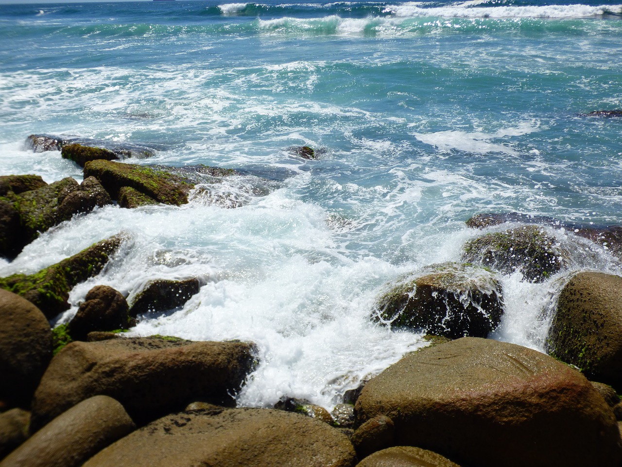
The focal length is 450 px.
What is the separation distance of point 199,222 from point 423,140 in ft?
24.5

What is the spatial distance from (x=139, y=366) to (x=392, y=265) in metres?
4.21

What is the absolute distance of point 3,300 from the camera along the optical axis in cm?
398

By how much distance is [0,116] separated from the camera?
1466 cm

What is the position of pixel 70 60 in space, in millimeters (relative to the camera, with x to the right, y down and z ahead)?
(-12888, -9266, 24156)

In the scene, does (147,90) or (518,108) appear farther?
(147,90)

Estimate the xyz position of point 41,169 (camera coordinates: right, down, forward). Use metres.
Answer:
(-5.94, -1.41, 9.93)

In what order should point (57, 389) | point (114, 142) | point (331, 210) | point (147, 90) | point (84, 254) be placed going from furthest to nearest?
1. point (147, 90)
2. point (114, 142)
3. point (331, 210)
4. point (84, 254)
5. point (57, 389)

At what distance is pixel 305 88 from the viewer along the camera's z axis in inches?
718

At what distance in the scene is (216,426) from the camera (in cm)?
364

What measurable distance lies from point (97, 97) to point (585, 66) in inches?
786

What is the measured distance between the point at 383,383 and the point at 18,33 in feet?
142

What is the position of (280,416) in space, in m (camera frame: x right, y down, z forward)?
(-0.26, 1.54, 3.79)

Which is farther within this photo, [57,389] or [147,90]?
[147,90]

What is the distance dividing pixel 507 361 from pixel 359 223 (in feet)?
15.7

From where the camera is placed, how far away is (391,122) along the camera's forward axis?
46.5 ft

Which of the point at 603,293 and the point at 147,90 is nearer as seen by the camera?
the point at 603,293

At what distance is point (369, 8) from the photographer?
40844mm

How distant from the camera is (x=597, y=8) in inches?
1326

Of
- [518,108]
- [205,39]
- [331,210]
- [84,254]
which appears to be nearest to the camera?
[84,254]

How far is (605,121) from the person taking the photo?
13195 mm

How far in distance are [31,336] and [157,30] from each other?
37.5m

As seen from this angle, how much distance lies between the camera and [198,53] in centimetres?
2616
